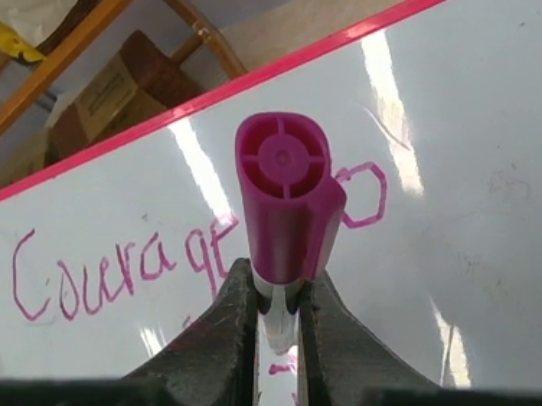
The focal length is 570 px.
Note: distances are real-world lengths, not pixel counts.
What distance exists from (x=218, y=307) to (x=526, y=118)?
11.8cm

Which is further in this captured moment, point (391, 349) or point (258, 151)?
point (391, 349)

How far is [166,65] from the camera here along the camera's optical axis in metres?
0.560

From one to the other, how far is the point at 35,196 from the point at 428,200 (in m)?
0.201

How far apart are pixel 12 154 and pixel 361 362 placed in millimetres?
663

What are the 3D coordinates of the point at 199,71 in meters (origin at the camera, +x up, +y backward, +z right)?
(0.147, -0.632, -0.079)

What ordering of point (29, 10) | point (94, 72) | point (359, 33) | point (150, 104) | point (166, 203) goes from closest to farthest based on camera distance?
point (359, 33)
point (166, 203)
point (29, 10)
point (150, 104)
point (94, 72)

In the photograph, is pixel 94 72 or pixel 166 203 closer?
pixel 166 203

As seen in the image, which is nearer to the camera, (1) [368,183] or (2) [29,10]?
(1) [368,183]

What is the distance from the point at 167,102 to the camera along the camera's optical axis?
0.569m

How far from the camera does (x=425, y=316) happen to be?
0.192 m

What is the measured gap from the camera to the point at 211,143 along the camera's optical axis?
234mm

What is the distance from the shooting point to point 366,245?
20.1cm

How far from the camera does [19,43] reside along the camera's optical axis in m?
0.482

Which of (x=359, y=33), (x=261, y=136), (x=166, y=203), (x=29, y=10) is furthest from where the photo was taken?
(x=29, y=10)

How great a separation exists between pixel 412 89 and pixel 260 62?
0.411m

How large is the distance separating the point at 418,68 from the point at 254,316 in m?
0.115

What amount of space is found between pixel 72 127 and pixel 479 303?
1.686 ft

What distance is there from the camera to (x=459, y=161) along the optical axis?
0.183m

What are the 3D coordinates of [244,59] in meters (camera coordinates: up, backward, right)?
(0.154, -0.605, -0.028)

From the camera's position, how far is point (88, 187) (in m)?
0.272

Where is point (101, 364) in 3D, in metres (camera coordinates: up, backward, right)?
(-0.078, -0.276, -0.081)

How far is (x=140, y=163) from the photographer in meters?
0.254
